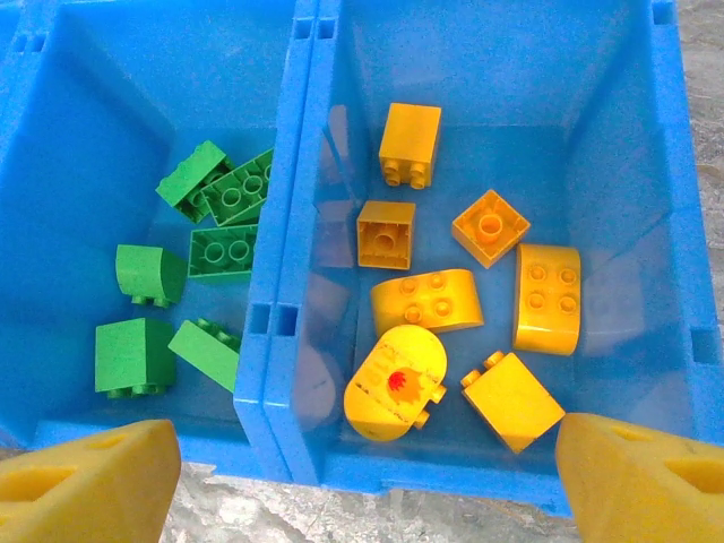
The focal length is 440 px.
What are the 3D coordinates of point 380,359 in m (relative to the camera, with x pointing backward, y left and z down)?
(-0.235, -0.009, 0.046)

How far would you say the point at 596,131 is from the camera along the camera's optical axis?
235mm

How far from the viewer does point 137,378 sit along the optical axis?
9.76 inches

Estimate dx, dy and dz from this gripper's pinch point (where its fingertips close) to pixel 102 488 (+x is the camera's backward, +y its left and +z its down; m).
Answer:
(0.025, 0.042, -0.001)

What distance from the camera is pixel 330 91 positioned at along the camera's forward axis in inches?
7.61

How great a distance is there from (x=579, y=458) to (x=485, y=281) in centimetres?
18.8

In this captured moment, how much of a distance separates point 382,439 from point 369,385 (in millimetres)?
28

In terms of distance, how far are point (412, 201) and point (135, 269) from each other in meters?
0.179

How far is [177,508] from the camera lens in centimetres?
25.9

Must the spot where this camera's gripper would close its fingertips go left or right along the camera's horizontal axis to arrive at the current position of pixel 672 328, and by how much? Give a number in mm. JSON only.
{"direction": "right", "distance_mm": 111}

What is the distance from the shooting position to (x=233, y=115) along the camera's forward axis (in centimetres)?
30.8

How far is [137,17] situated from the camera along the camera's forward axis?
0.770 ft

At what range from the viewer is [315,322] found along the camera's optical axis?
18.5cm

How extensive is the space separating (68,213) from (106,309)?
0.202 ft

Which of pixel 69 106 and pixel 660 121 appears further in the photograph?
pixel 69 106

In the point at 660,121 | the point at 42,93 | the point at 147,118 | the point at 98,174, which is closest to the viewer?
the point at 660,121

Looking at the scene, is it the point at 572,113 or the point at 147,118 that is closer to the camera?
the point at 572,113

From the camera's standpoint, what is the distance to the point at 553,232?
10.63 inches

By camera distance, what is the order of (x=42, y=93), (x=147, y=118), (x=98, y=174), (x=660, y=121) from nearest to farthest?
(x=660, y=121), (x=42, y=93), (x=98, y=174), (x=147, y=118)

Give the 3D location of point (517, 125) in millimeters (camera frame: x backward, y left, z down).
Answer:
(-293, -103, -98)

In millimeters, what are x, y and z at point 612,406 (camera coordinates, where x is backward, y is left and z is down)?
(-202, -115, 62)

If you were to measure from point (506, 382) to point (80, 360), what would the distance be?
0.758 ft

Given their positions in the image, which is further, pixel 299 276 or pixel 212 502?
pixel 212 502

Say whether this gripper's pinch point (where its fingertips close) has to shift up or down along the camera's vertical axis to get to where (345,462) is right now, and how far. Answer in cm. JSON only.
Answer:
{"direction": "down", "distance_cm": 5.1}

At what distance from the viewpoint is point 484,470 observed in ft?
0.624

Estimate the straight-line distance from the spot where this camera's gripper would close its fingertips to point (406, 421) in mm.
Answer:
139

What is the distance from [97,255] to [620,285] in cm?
28.1
